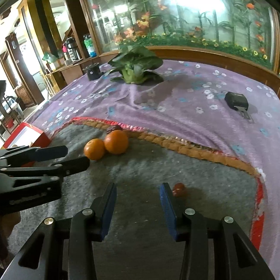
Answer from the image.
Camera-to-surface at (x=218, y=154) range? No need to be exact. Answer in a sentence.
Its depth is about 15 cm.

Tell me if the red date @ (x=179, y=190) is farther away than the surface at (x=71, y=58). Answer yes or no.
No

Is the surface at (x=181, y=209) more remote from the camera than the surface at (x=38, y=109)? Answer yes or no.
No

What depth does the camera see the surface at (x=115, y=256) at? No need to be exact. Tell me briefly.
Roughly 10 cm from the viewpoint.

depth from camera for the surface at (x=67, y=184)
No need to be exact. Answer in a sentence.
That's 17 cm.

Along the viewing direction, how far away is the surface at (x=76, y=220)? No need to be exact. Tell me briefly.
Maybe 6 cm.

